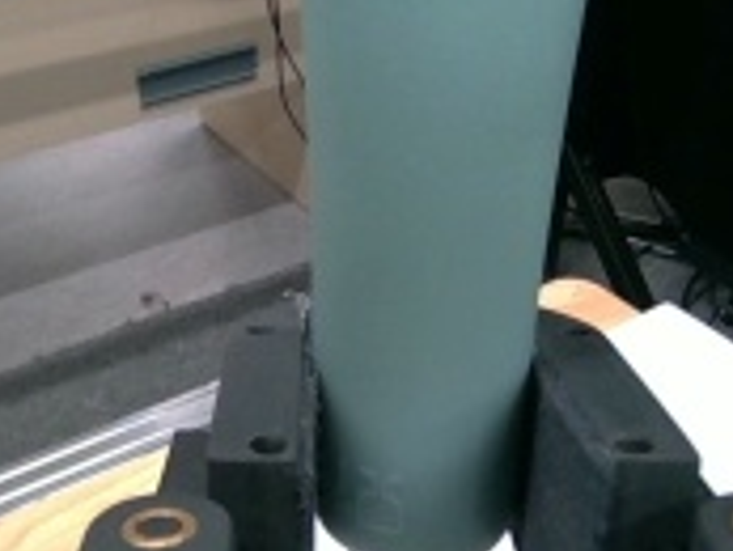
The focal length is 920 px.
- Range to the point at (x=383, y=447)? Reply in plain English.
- Measured from the camera, the point at (x=383, y=447) is 0.09 m away.
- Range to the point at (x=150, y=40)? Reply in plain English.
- Measured from the camera, the point at (x=150, y=40) is 1.47 m away.
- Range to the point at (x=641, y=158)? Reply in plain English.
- Measured from the camera, the point at (x=641, y=158) is 1.67 m away.
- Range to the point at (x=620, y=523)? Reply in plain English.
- Measured from the camera, the point at (x=620, y=523) is 0.08 m away.
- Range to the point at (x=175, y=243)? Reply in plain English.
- Measured from the camera, the point at (x=175, y=243) is 1.84 m away.
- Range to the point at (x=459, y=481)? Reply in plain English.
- Measured from the camera, the point at (x=459, y=481) is 0.09 m away.
